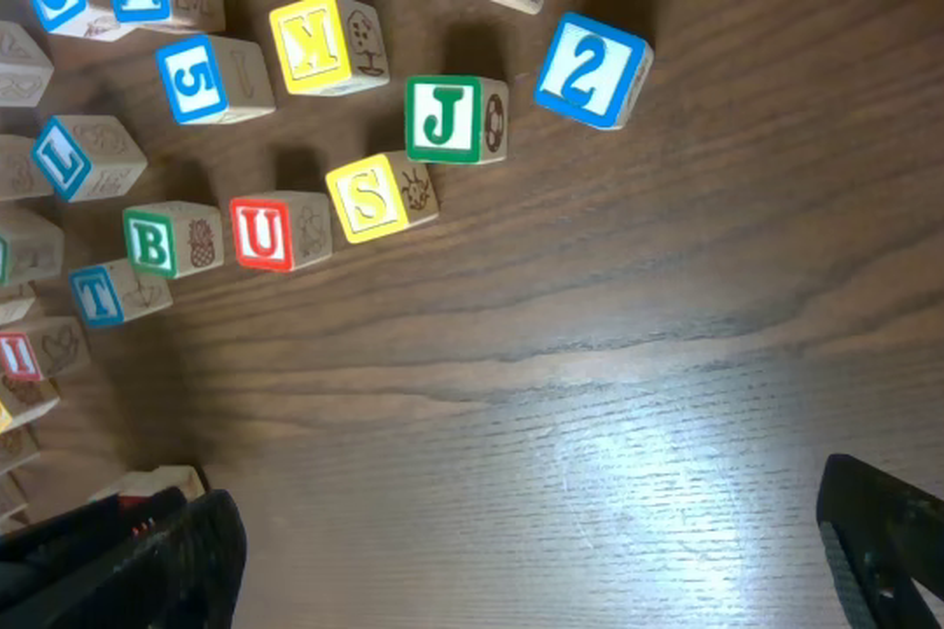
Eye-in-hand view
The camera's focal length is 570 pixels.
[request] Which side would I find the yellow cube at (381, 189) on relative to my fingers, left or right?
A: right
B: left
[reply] B
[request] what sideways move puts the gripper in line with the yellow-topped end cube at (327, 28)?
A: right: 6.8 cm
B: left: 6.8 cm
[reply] B
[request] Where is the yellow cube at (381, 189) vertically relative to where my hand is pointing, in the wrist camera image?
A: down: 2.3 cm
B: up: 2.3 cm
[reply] B
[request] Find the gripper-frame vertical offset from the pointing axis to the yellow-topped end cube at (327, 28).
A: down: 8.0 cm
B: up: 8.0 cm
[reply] B
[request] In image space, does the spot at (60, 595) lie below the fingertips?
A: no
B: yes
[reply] B
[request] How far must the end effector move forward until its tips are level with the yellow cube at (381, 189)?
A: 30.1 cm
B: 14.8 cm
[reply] B
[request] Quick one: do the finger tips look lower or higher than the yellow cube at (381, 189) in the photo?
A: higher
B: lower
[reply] B
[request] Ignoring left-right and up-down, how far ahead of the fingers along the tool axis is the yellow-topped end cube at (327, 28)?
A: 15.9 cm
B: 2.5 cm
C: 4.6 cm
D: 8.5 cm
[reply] A
